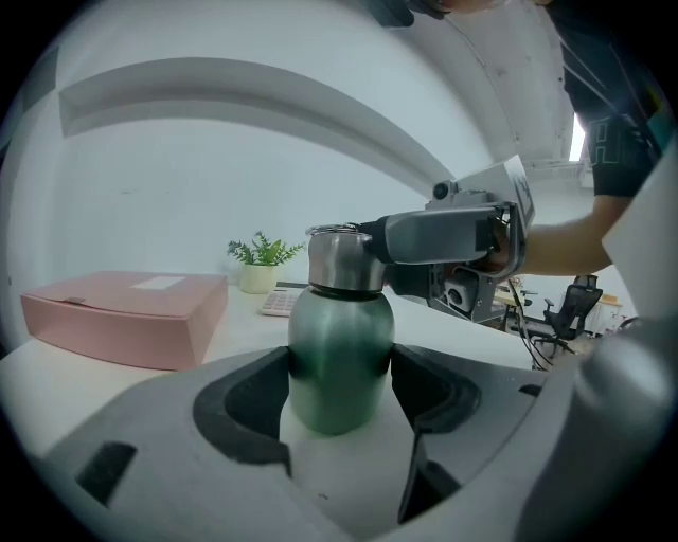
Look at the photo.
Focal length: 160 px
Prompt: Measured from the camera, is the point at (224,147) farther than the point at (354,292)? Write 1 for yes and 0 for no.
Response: 1

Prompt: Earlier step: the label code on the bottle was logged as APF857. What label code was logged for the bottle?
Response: The label code logged for the bottle was APF857.

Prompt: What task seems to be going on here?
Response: Two grippers seem to be working on a green bottle, one holding its body and the other gripping its metal lid, perhaps to open or close it.

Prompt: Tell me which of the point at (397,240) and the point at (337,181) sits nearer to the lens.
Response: the point at (397,240)

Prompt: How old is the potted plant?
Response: I can't tell the plant's age from the photo.

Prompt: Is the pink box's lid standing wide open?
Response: No, it's closed.

